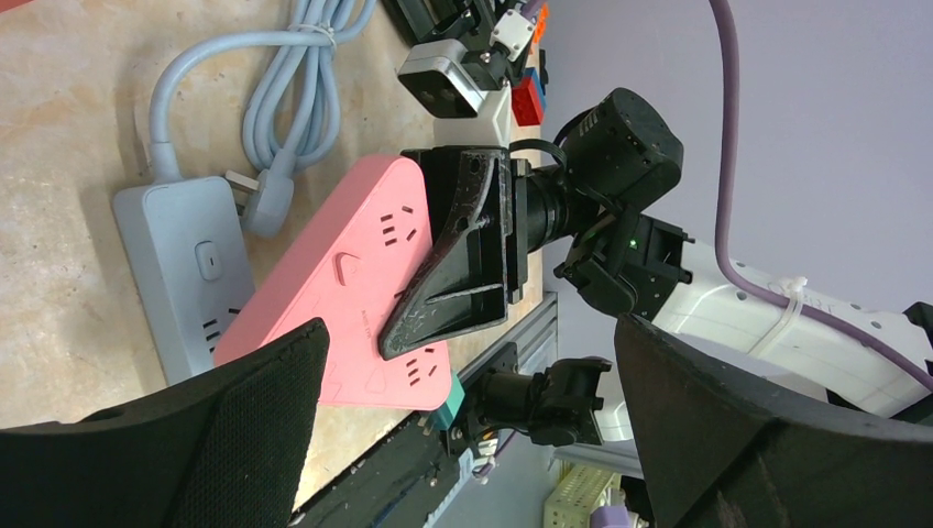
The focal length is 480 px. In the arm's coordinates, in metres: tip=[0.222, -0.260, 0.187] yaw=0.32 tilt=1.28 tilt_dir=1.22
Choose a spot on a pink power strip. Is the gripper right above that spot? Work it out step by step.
Pink power strip: at (341, 274)
Spot straight below the gripper: (180, 303)
Gap right in the image ≈ 0.035 m
Gap up in the image ≈ 0.014 m
Image right, in the arm's axes = (cos(yaw), sin(yaw)) = (cos(0.32), sin(0.32)) = (0.949, 0.315)
Image up, in the arm's axes = (-sin(yaw), cos(yaw)) = (-0.315, 0.949)
Move = gap right × image right + gap up × image up = 0.035 × (0.949, 0.315) + 0.014 × (-0.315, 0.949) = (0.029, 0.024) m
Target = tip + move = (0.222, -0.260) + (0.029, 0.024) = (0.251, -0.236) m
Length of the move = √(0.029² + 0.024²) = 0.038 m
Lined up (within 0.02 m)? 0.038 ≥ 0.02, so no
